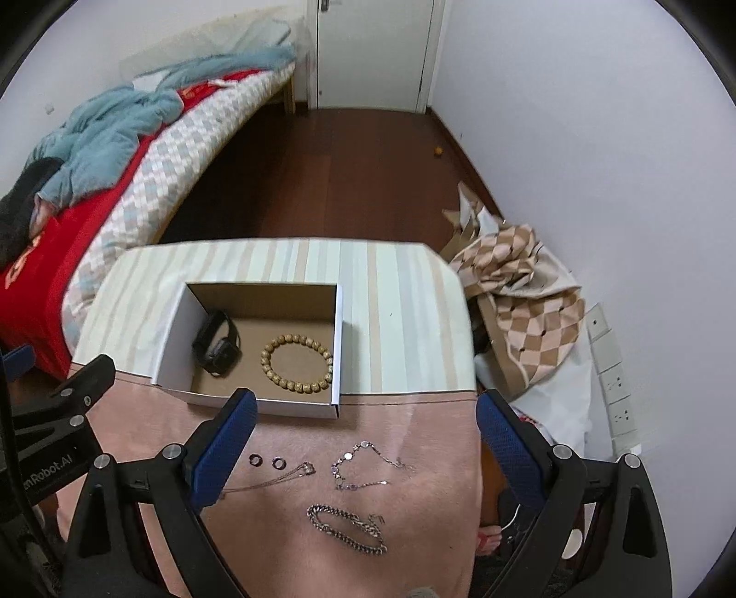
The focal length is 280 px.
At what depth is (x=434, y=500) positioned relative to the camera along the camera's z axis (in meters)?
0.234

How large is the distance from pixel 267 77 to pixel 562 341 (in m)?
1.614

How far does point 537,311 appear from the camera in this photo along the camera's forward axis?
0.629 metres

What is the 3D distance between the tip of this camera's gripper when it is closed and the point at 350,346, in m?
0.189

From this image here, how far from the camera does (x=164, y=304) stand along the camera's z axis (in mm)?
324

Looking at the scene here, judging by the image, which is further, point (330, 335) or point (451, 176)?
point (451, 176)

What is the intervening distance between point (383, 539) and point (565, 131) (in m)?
1.045

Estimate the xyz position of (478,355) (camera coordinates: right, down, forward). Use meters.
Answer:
(0.314, 0.120, 0.746)

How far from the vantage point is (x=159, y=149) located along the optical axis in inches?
20.08

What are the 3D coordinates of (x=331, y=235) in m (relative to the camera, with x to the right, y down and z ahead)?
(-0.128, -0.286, 1.023)

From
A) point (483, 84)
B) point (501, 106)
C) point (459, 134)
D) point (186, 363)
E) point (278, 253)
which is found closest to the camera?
point (186, 363)

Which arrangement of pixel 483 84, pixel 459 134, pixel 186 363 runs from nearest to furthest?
pixel 186 363
pixel 483 84
pixel 459 134

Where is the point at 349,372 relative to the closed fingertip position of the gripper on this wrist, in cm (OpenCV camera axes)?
(-1.9, 2.8, 17.2)

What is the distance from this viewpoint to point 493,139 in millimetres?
1019

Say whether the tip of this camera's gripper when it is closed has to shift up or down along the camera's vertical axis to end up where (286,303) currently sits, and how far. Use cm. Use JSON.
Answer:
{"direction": "up", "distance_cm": 4.6}

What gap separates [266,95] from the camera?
98.4cm

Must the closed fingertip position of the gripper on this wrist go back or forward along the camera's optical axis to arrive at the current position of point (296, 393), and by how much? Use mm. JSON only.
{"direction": "forward", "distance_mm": 155}

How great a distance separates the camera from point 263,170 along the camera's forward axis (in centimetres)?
124.2

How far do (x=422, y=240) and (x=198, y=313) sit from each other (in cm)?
90.5

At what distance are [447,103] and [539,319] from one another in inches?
64.89

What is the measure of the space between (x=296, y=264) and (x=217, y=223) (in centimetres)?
89.9

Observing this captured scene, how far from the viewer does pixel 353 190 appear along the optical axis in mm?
1179

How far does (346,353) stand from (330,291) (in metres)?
0.074

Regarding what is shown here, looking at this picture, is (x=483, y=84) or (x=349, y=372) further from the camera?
(x=483, y=84)

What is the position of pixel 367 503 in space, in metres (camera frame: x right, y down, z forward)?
(0.001, 0.185, 0.231)

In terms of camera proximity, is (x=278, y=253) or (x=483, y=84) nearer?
(x=278, y=253)

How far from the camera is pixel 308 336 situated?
1.040 ft
